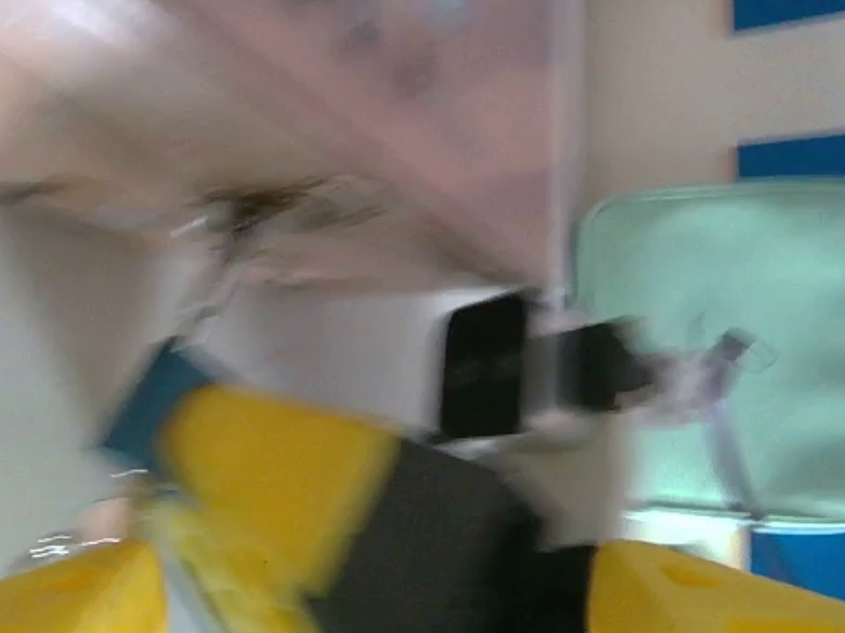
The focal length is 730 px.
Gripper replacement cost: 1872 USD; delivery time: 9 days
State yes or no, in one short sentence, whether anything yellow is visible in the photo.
Yes, there are yellow things in view.

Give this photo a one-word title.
Blur

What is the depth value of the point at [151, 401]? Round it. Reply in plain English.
Approximately 5 inches.

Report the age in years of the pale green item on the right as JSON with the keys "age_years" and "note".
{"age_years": null, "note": "The photo can't show how old it is."}

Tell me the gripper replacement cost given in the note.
1872 USD

